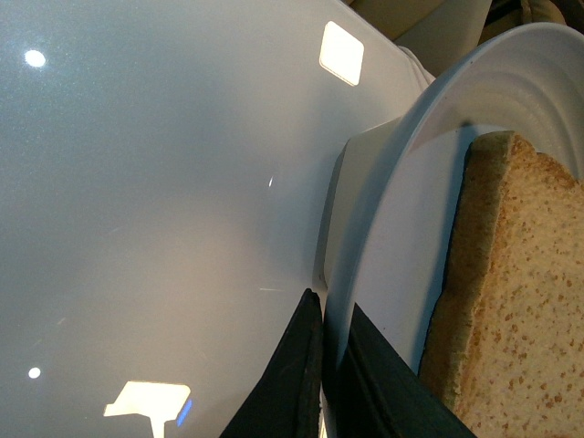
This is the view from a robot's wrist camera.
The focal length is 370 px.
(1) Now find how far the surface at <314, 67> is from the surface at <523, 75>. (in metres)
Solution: 0.440 meters.
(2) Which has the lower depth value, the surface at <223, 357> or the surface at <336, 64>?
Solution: The surface at <223, 357>.
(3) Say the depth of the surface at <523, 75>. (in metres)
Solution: 0.139 meters.
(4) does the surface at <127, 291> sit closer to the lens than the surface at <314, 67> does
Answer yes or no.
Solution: Yes.
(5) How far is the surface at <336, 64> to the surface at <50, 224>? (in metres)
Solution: 0.450 meters.
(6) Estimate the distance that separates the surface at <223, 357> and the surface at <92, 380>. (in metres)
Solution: 0.131 meters.
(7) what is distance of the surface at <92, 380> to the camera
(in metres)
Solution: 0.337 meters.
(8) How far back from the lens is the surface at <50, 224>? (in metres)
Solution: 0.332 meters.
